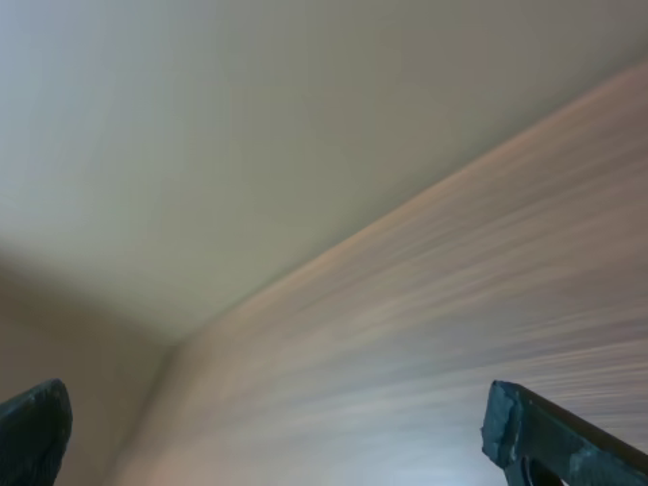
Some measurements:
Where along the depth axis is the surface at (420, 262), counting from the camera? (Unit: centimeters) 43.4 cm.
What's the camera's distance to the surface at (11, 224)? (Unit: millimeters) 770 mm.
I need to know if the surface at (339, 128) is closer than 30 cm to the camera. No.
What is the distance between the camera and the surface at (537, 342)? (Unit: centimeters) 28.7 cm.
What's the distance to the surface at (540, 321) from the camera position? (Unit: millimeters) 294 mm.
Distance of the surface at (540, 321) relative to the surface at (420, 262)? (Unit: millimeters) 151 mm.
